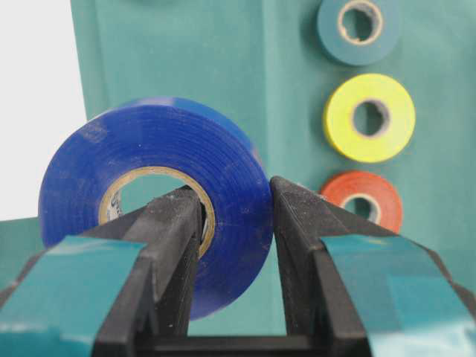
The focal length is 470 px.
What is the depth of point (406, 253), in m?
0.093
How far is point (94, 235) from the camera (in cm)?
10.7
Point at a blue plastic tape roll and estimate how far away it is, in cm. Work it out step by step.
Location: (351, 51)
Edges: (317, 32), (399, 32)
Span in the image = 399 − 317 = 82 px
Physical span ≈ 7.0 cm
Distance from the camera = focal length × physical span / span in the image = 470 × 7.0 / 82 = 40.1 cm
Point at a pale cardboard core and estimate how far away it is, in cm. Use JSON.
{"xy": [108, 212], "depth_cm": 14.9}
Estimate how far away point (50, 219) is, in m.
0.148
